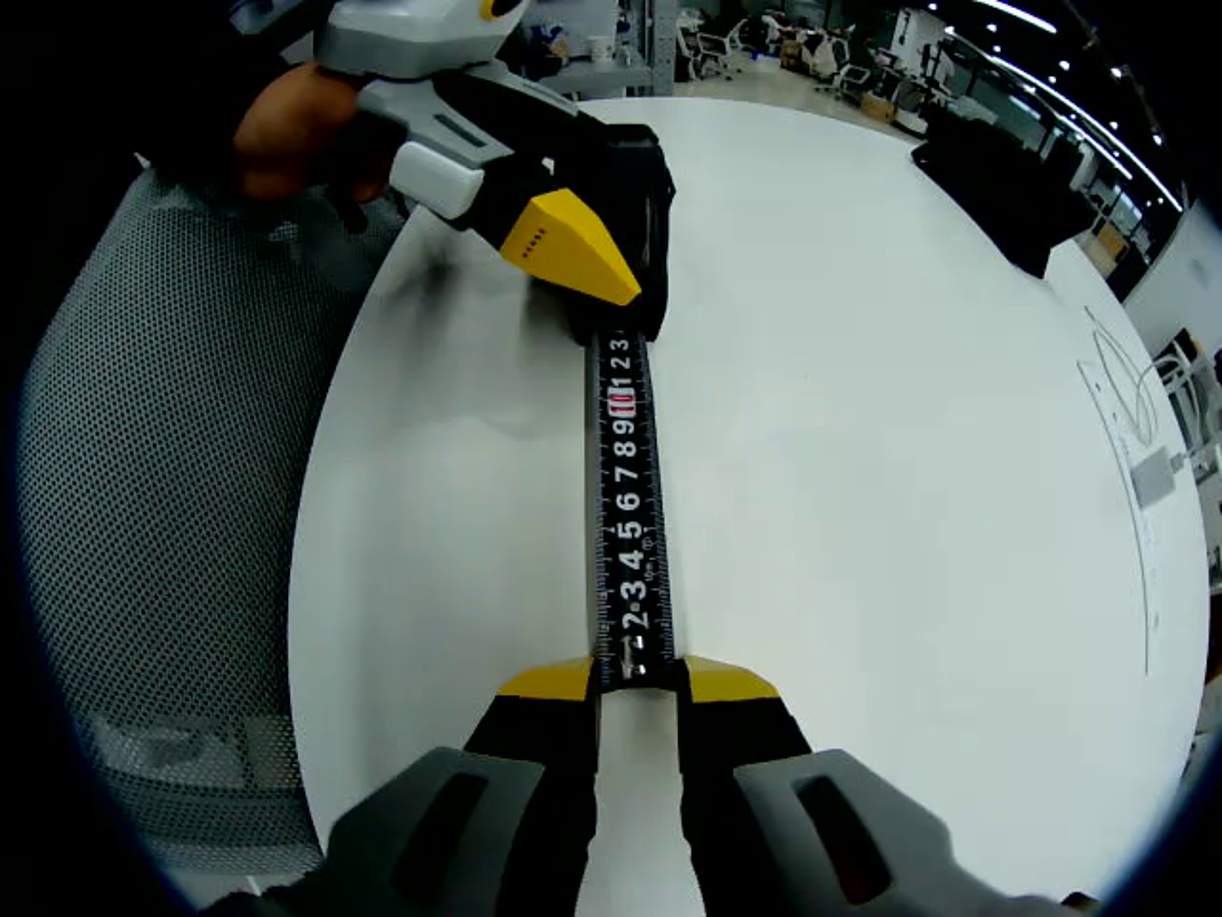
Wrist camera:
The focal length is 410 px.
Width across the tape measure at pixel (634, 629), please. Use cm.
2.2
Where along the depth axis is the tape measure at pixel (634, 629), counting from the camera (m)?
0.116
